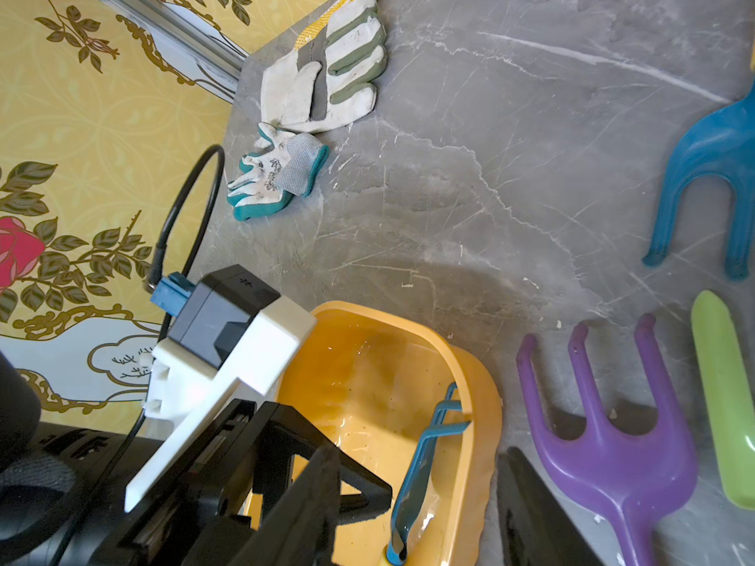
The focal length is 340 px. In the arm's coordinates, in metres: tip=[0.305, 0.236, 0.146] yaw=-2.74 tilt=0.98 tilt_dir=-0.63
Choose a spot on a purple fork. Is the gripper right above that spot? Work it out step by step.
Purple fork: pixel (627, 476)
Going straight down, the gripper lands at: (546, 433)
Offset right in the image ~ 0.036 m
Offset up in the image ~ -0.015 m
Image right, in the arm's axes = (cos(yaw), sin(yaw)) = (cos(-2.74), sin(-2.74)) = (-0.920, -0.391)
Image up, in the arm's axes = (-sin(yaw), cos(yaw)) = (0.391, -0.920)
Move = offset right * image right + offset up * image up = 0.036 * (-0.920, -0.391) + (-0.015) * (0.391, -0.920) = (-0.039, 0.000) m
New position = tip + move = (0.305, 0.236) + (-0.039, 0.000) = (0.266, 0.236) m
Length of the move = sqrt((-0.039)**2 + 0.000**2) = 0.039 m
Lined up (within 0.02 m)? 0.039 >= 0.02, so no
